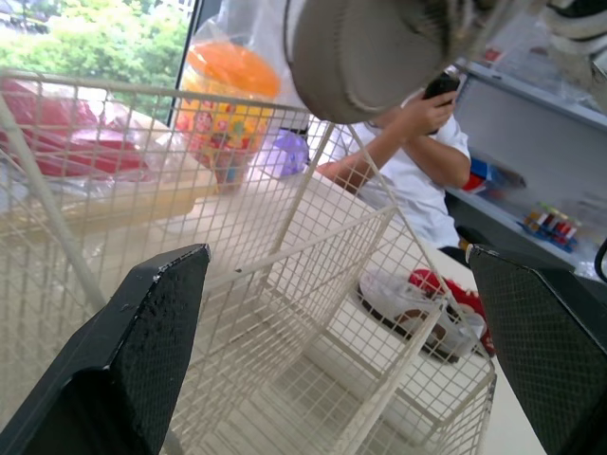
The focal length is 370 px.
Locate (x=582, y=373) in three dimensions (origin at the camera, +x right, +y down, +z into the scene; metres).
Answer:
(0.045, 0.024, 0.060)

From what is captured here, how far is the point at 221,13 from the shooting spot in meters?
0.506

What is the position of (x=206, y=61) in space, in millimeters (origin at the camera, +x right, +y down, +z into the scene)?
(-135, -230, 516)

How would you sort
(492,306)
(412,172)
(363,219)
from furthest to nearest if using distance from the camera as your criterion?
1. (412,172)
2. (363,219)
3. (492,306)

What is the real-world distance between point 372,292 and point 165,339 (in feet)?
1.332

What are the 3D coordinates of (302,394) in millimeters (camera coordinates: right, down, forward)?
(-1, 137, 304)

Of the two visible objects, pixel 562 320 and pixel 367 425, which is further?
pixel 367 425

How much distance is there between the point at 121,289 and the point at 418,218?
3.560 feet

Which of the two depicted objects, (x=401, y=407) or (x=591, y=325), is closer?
(x=591, y=325)

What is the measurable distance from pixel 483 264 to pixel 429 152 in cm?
98.8

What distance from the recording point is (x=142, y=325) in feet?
0.208

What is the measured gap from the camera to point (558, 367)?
2.57 inches

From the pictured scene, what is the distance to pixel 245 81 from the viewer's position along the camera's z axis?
0.512 metres

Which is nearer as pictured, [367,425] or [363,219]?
[367,425]

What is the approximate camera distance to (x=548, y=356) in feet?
0.222

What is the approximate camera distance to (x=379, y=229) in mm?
307

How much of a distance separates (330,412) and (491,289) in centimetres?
25.3

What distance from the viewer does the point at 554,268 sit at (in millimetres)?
74

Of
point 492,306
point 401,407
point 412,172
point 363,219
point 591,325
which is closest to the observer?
point 591,325

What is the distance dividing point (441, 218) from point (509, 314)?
1.109 metres

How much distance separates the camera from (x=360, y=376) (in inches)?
13.54

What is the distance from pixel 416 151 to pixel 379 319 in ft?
2.311

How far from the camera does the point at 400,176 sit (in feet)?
3.502
